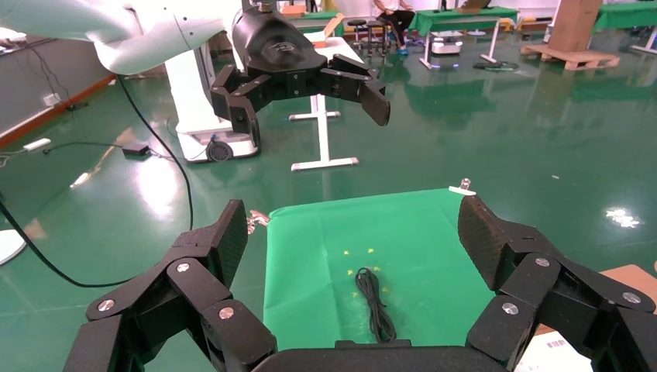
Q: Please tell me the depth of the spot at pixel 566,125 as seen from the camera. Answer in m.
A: 1.84
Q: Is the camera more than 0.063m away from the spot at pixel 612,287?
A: Yes.
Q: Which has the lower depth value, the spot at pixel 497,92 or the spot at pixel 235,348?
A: spot at pixel 235,348
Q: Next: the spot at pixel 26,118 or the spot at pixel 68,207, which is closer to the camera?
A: spot at pixel 68,207
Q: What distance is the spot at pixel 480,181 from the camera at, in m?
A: 1.40
